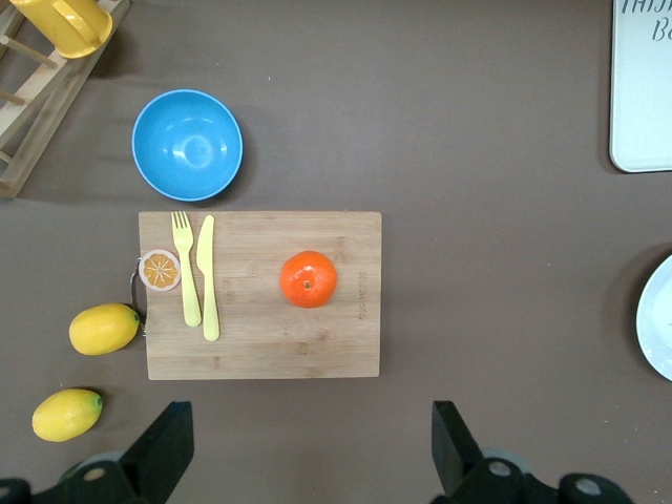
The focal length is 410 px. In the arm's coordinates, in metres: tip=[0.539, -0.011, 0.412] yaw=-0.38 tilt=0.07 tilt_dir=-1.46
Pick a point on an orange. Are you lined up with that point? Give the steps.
Orange: pixel (309, 277)
Going straight down, the gripper lands at: (321, 262)
Offset right in the image ≈ -0.016 m
Offset up in the image ≈ -0.017 m
Image right, in the arm's axes = (cos(yaw), sin(yaw)) = (cos(-0.38), sin(-0.38)) = (0.929, -0.371)
Image up, in the arm's axes = (-sin(yaw), cos(yaw)) = (0.371, 0.929)
Move = offset right · image right + offset up · image up = -0.016 · (0.929, -0.371) + (-0.017) · (0.371, 0.929) = (-0.021, -0.010) m
Goal = tip + move = (0.539, -0.011) + (-0.021, -0.010) = (0.518, -0.021) m
Distance to move = √((-0.021)² + (-0.010)²) = 0.023 m
Lined up (within 0.02 m)? 0.023 ≥ 0.02, so no
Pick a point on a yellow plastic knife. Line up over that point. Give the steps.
Yellow plastic knife: pixel (204, 252)
Going straight down, the gripper lands at: (321, 262)
Offset right in the image ≈ -0.160 m
Offset up in the image ≈ 0.012 m
Image right, in the arm's axes = (cos(yaw), sin(yaw)) = (cos(-0.38), sin(-0.38)) = (0.929, -0.371)
Image up, in the arm's axes = (-sin(yaw), cos(yaw)) = (0.371, 0.929)
Move = offset right · image right + offset up · image up = -0.160 · (0.929, -0.371) + 0.012 · (0.371, 0.929) = (-0.144, 0.071) m
Goal = tip + move = (0.539, -0.011) + (-0.144, 0.071) = (0.395, 0.060) m
Distance to move = √((-0.144)² + 0.071²) = 0.161 m
Lined up to begin with (within 0.02 m)? 0.161 ≥ 0.02, so no
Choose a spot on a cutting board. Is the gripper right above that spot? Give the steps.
Cutting board: pixel (271, 338)
Going straight down, the gripper lands at: (321, 262)
Offset right in the image ≈ -0.075 m
Offset up in the image ≈ -0.114 m
Image right, in the arm's axes = (cos(yaw), sin(yaw)) = (cos(-0.38), sin(-0.38)) = (0.929, -0.371)
Image up, in the arm's axes = (-sin(yaw), cos(yaw)) = (0.371, 0.929)
Move = offset right · image right + offset up · image up = -0.075 · (0.929, -0.371) + (-0.114) · (0.371, 0.929) = (-0.112, -0.078) m
Goal = tip + move = (0.539, -0.011) + (-0.112, -0.078) = (0.427, -0.089) m
Distance to move = √((-0.112)² + (-0.078)²) = 0.136 m
Lined up (within 0.02 m)? 0.136 ≥ 0.02, so no
